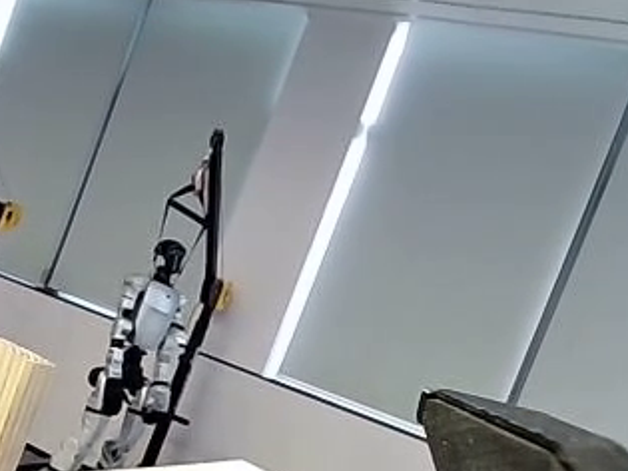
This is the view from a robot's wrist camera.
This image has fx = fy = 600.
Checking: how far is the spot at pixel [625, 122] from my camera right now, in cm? It's about 289.2 cm away.
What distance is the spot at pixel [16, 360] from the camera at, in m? About 0.179 m.
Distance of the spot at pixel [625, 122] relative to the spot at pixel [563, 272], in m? ~0.657 m
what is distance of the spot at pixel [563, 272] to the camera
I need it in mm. Its depth is about 2734 mm.
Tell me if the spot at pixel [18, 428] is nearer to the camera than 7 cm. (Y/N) N
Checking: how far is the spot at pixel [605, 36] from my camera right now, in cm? It's about 288.7 cm away.
